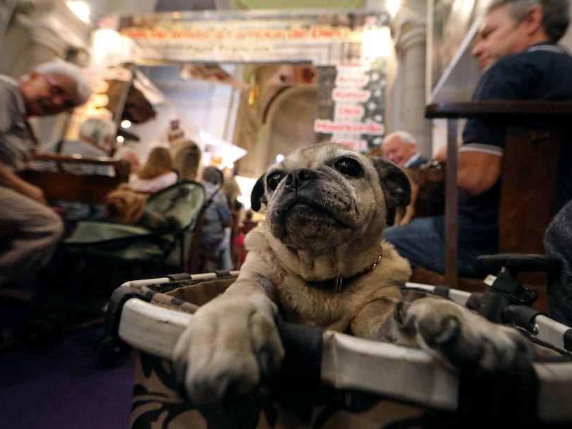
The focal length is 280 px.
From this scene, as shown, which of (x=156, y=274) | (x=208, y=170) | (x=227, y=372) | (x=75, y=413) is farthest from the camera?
(x=208, y=170)

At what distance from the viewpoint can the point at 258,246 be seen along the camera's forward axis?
3.94 ft

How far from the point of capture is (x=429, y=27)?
5.40 m

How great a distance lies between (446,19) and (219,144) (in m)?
5.41

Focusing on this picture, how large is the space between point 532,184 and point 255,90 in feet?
31.4

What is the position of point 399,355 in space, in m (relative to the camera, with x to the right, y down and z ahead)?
(0.15, 0.19, 0.37)

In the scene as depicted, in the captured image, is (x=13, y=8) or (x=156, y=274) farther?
(x=13, y=8)

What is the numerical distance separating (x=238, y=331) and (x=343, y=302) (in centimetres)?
65

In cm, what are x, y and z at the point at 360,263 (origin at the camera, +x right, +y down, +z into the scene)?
(30, 20, 112)

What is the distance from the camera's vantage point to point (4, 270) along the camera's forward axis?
6.69 feet

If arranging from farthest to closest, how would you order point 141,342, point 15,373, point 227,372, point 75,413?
point 15,373 > point 75,413 > point 141,342 > point 227,372

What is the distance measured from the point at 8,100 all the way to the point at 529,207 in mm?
3356

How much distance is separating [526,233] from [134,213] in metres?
3.13

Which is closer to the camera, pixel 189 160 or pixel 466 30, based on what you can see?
pixel 466 30

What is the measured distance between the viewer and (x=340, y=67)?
579 cm

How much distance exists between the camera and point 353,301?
104cm

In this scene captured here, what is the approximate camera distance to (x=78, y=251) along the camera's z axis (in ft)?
7.70

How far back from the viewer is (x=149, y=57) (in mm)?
6726

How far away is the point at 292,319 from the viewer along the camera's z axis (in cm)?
103

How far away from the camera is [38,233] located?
2.14 metres

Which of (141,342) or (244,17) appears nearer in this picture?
(141,342)

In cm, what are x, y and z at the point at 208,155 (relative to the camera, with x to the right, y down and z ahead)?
(-201, -154, 736)

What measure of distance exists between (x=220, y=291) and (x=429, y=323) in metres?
0.94
